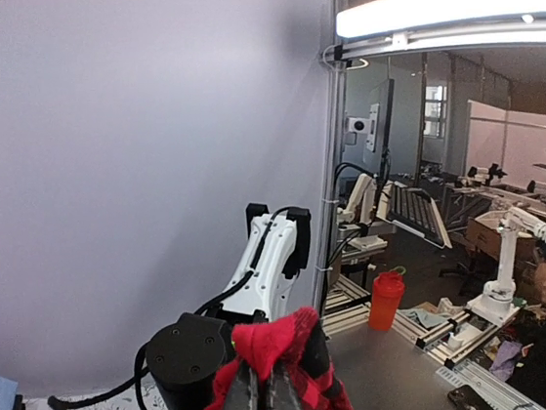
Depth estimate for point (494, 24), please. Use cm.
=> 33.2cm, roughly.
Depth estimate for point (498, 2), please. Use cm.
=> 29.6cm, roughly.
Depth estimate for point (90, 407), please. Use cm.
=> 55.5cm, roughly.
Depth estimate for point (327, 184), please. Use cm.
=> 79.5cm, roughly.
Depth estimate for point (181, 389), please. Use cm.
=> 18.6cm, roughly.
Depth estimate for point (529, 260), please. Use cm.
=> 186.7cm, roughly.
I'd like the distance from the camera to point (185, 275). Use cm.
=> Roughly 69.3cm.
